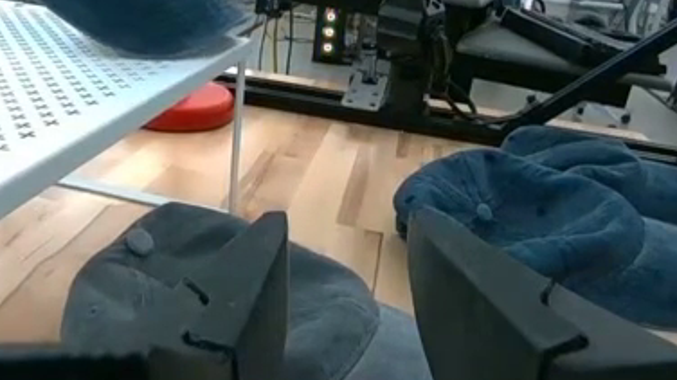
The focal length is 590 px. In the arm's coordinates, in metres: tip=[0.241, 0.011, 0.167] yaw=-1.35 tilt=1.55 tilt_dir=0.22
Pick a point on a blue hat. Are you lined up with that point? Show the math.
Blue hat: at (658, 271)
Spot straight below the gripper: (329, 373)
Offset right in the image ≈ 0.262 m
Offset up in the image ≈ 0.253 m
Image right, in the arm's axes = (cos(yaw), sin(yaw)) = (cos(-1.35), sin(-1.35)) = (0.219, -0.976)
Image up, in the arm's axes = (-sin(yaw), cos(yaw)) = (0.976, 0.219)
Move = offset right × image right + offset up × image up = 0.262 × (0.219, -0.976) + 0.253 × (0.976, 0.219) = (0.304, -0.200) m
Target = tip + move = (0.241, 0.011) + (0.304, -0.200) = (0.545, -0.189) m
Length of the move = √(0.304² + (-0.200)²) = 0.364 m
Lined up (within 0.02 m)? 0.364 ≥ 0.02, so no
